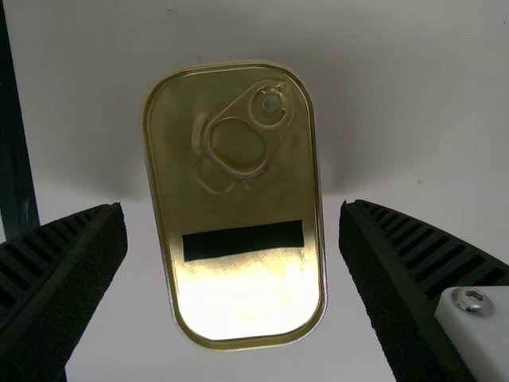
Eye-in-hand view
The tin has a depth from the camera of 10.8 cm.
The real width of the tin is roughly 6.0 cm.
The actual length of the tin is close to 10.1 cm.
